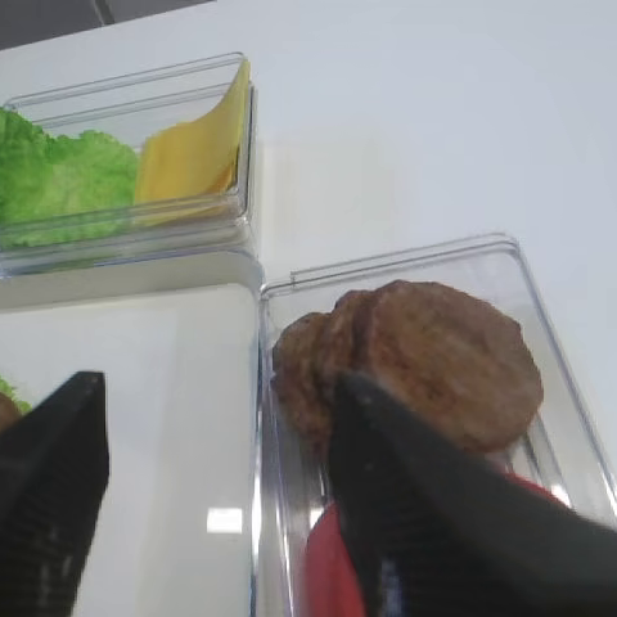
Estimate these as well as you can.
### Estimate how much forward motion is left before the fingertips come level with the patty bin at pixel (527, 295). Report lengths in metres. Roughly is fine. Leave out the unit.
0.18

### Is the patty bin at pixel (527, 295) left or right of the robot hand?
right

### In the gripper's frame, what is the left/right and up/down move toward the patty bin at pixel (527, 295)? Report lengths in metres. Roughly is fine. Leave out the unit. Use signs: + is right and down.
(0.15, 0.05)

